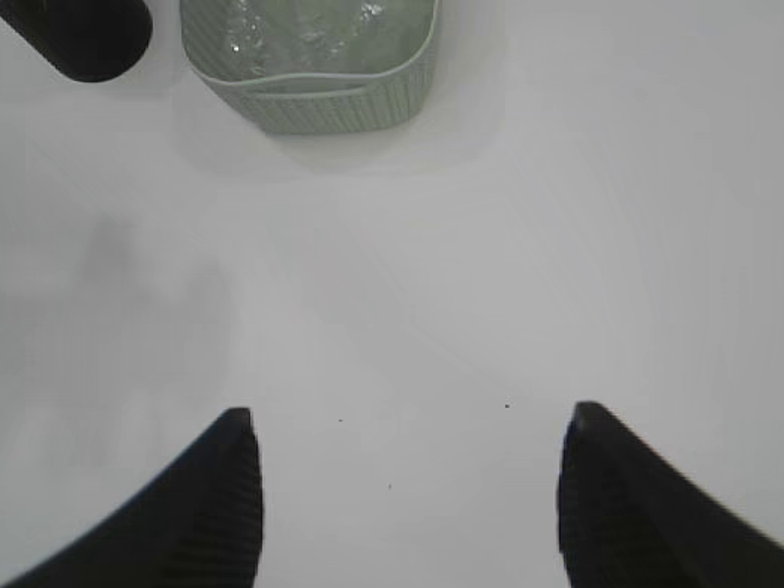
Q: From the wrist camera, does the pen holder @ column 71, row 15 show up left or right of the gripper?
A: left
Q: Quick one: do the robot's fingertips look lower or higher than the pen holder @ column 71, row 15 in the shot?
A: lower
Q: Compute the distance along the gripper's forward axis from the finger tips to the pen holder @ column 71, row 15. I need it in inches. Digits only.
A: 15.6
